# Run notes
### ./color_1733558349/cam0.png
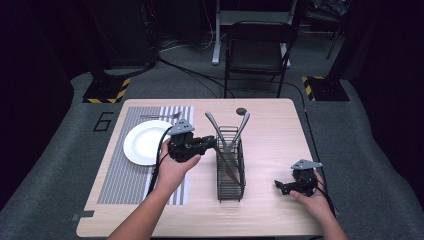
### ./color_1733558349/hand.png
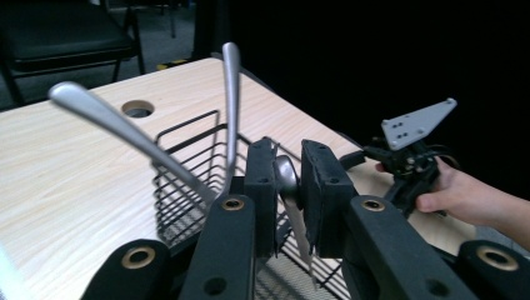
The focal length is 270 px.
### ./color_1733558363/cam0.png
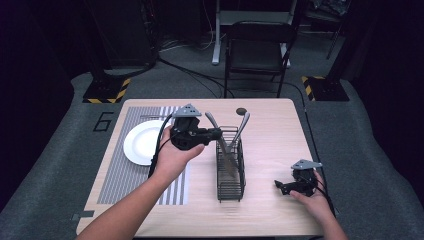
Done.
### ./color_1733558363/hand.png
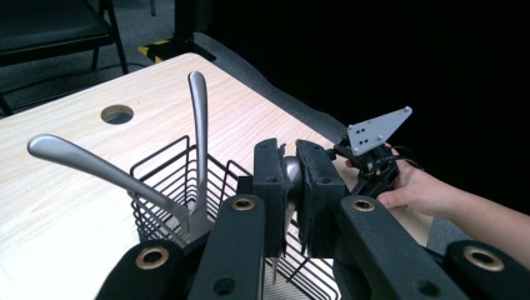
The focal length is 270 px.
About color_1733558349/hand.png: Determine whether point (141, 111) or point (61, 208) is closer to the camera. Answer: Point (61, 208) is closest.
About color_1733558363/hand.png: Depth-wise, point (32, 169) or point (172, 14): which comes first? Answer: Point (32, 169), by the look of it.
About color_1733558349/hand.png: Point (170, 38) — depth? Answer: It's about 202.8 cm away.
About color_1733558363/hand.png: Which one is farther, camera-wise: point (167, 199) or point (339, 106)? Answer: Point (339, 106) is the more distant one.
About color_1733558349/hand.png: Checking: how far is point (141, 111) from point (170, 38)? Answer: It comes to 184.5 cm.
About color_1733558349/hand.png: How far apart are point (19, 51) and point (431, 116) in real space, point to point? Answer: About 111.2 cm.
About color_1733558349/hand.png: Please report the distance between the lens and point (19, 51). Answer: I'd estimate 83.0 cm.
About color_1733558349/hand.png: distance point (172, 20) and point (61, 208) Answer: Straight line: 212.1 cm.
